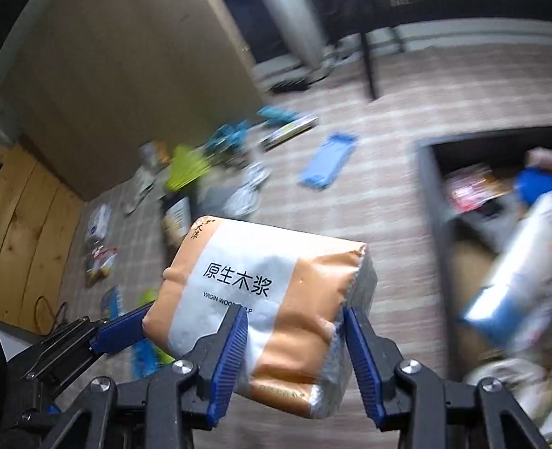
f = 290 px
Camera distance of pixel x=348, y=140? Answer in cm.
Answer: 33.5 centimetres
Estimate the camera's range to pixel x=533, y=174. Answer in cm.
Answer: 19.3 centimetres
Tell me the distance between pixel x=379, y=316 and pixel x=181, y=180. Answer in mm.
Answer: 317 millimetres
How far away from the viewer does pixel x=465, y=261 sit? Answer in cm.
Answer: 21.2 centimetres
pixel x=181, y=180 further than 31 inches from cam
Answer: no
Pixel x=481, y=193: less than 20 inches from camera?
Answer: yes
